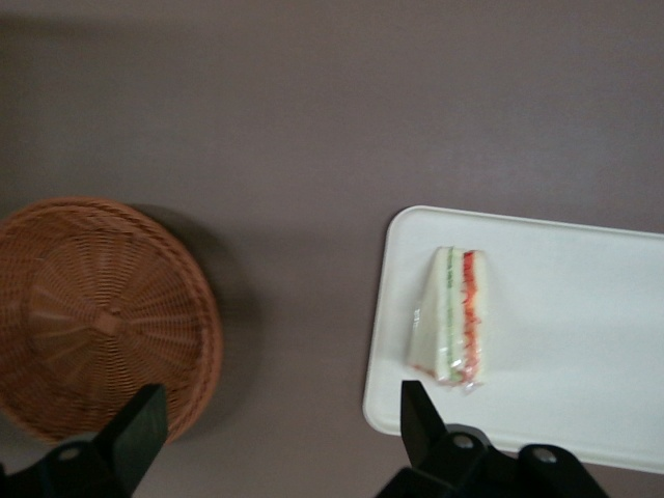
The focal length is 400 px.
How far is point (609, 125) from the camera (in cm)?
40.7
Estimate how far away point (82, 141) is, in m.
0.45
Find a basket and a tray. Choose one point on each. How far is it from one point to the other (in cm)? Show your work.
Basket: pixel (93, 311), depth ≈ 47.1 cm
Tray: pixel (581, 311), depth ≈ 43.5 cm
Difference in the image plane ≈ 55.3 cm
Depth difference = 47.1 - 43.5 = 3.6 cm
Straight-line distance = sqrt(difference in the image plane^2 + depth difference^2) = sqrt(55.3^2 + 3.6^2) = 55.4 cm
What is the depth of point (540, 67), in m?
0.40
